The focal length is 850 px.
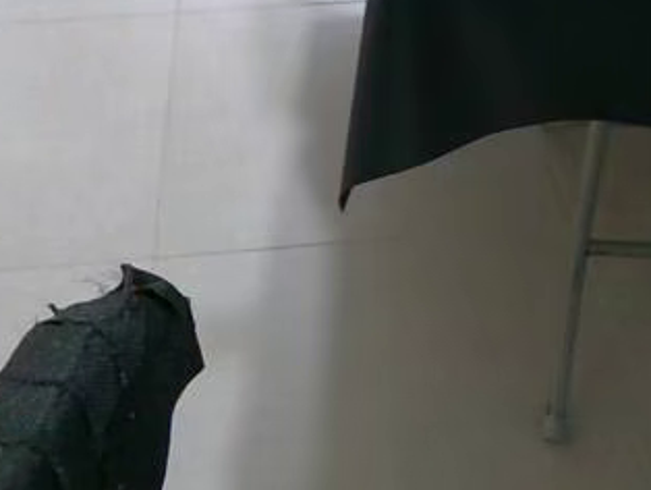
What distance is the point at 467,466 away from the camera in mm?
894

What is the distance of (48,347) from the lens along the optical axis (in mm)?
82

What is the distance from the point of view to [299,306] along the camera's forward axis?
1.033m

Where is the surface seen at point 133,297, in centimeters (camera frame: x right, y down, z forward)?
(-2.0, 0.6, 9.3)

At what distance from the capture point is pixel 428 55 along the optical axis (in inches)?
15.01

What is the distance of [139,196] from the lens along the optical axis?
1167mm

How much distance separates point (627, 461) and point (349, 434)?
11.78 inches

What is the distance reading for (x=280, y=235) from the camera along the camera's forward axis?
1109mm

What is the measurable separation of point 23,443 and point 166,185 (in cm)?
112.7

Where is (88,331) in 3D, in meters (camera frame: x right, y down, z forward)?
(-0.023, 0.008, 0.084)

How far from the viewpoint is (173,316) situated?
3.80 inches

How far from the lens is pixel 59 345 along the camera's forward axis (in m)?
0.082

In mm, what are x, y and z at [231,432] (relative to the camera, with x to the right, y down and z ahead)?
(-100, 203, 933)

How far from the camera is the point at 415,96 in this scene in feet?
1.298

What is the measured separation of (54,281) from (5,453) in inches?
41.61
